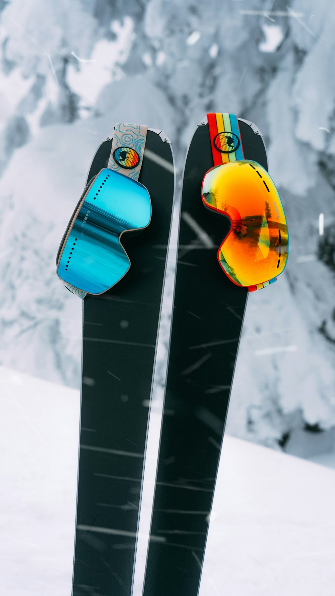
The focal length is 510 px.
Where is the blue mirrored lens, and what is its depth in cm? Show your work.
Pixel: (104, 232)
Opposite edges: (78, 287), (127, 178)
Size in the image = sqrt((127 - 78)^2 + (287 - 178)^2) = 120 px
True size: about 16.5 cm
Depth = focal length * true size / size in the image = 510 * 16.5 / 120 = 70.1 cm
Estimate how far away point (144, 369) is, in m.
0.765
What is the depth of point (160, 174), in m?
0.784
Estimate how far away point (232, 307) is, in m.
0.772
